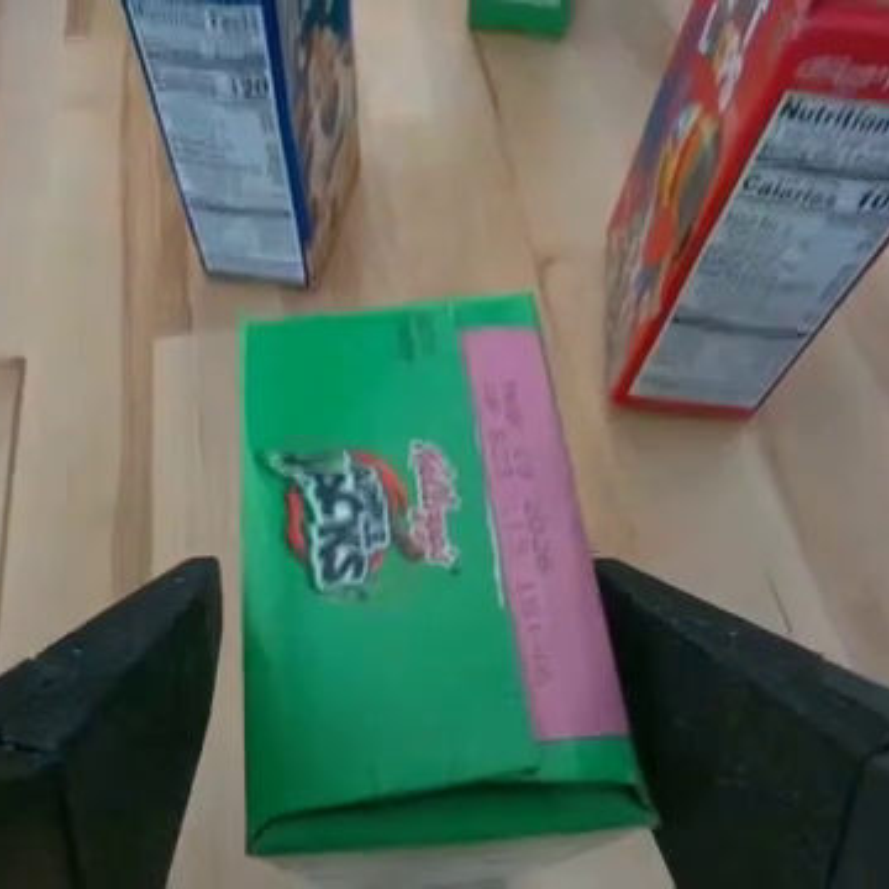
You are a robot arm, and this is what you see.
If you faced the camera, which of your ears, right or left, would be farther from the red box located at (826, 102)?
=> Right
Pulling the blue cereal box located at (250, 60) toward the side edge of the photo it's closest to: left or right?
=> Left
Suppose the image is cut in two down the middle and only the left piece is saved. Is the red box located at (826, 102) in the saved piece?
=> No
